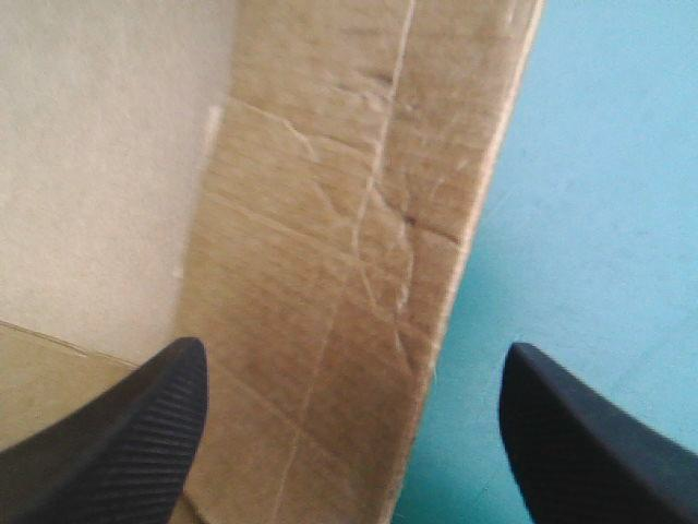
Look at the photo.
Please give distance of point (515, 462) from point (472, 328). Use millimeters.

Somewhere around 107 mm.

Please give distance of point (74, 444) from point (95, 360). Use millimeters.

Somewhere around 170 mm.

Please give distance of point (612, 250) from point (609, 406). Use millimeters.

Somewhere around 131 mm.

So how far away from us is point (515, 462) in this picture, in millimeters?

Point (515, 462) sits about 112 mm away.

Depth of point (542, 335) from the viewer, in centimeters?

Somewhere near 21.4 cm.

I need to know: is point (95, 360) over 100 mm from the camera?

Yes.

